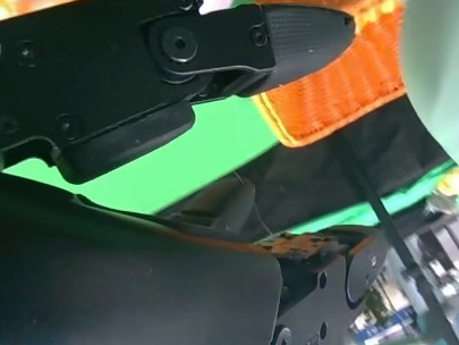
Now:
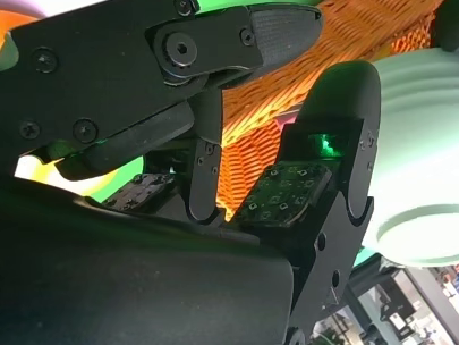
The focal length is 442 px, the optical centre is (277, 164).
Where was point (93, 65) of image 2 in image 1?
on the gripper
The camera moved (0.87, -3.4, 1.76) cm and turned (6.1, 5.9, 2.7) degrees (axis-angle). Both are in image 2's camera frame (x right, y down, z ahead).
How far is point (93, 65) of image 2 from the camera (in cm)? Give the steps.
Same point in image 1: it moves with the camera, so can't triangulate
Depth by eye ≈ 7.2 cm
